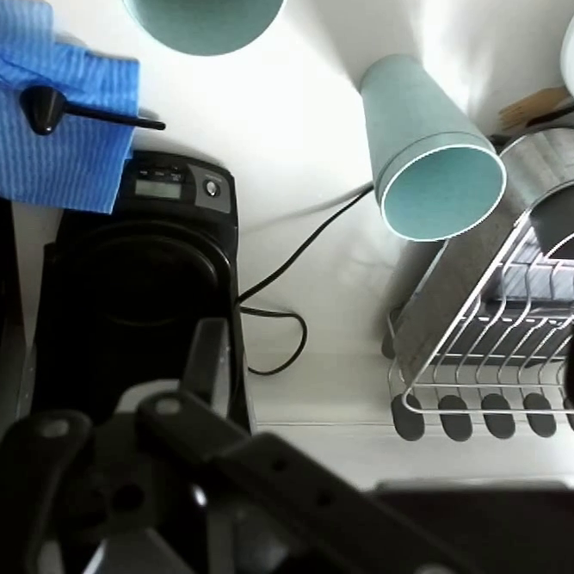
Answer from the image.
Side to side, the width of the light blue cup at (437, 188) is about 7.8 centimeters.
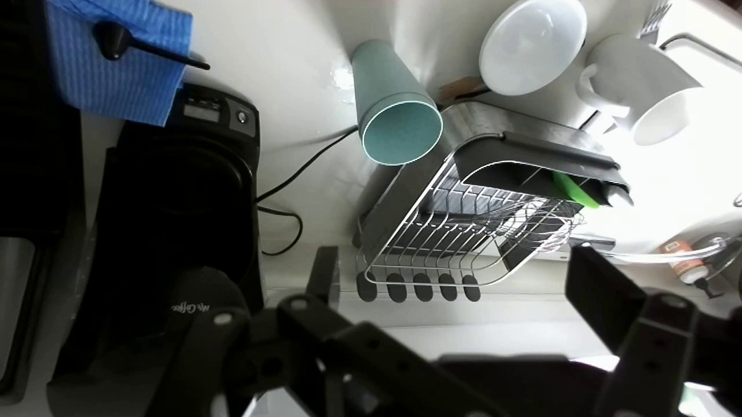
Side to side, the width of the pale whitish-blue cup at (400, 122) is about 7.8 centimeters.
